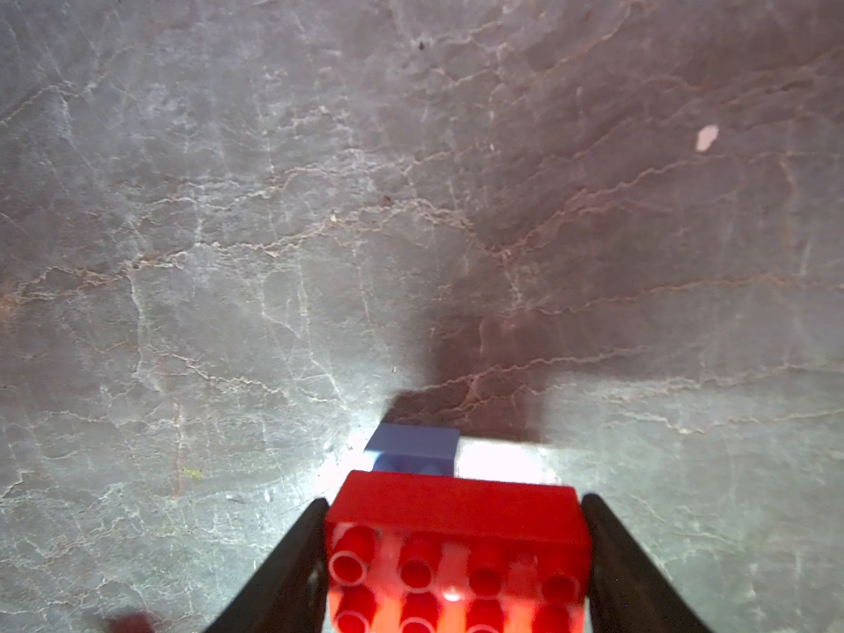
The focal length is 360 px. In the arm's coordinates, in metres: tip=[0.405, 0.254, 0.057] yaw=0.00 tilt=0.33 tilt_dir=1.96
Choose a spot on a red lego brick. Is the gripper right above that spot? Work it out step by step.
Red lego brick: at (461, 560)
Where the gripper would land: (459, 521)
Error right in the picture ≈ 0.002 m
Error up in the picture ≈ 0.001 m
Picture right, in the arm's axes = (cos(yaw), sin(yaw)) = (cos(0.00), sin(0.00)) = (1.000, 0.000)
Picture up, in the arm's axes = (-sin(yaw), cos(yaw)) = (0.000, 1.000)
Move = error right × picture right + error up × picture up = 0.002 × (1.000, 0.000) + 0.001 × (0.000, 1.000) = (0.002, 0.001) m
Target = tip + move = (0.405, 0.254) + (0.002, 0.001) = (0.407, 0.255) m
Length of the move = √(0.002² + 0.001²) = 0.002 m
Lined up (within 0.02 m)? 0.002 < 0.02, so yes
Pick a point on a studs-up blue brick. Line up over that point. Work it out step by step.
Studs-up blue brick: at (404, 448)
Where the gripper would land: (459, 521)
Error right in the picture ≈ -0.023 m
Error up in the picture ≈ 0.004 m
Picture right, in the arm's axes = (cos(yaw), sin(yaw)) = (cos(0.00), sin(0.00)) = (1.000, 0.000)
Picture up, in the arm's axes = (-sin(yaw), cos(yaw)) = (0.000, 1.000)
Move = error right × picture right + error up × picture up = -0.023 × (1.000, 0.000) + 0.004 × (0.000, 1.000) = (-0.023, 0.004) m
Target = tip + move = (0.405, 0.254) + (-0.023, 0.004) = (0.382, 0.258) m
Length of the move = √((-0.023)² + 0.004²) = 0.023 m
Lined up to begin with (within 0.02 m)? 0.023 ≥ 0.02, so no
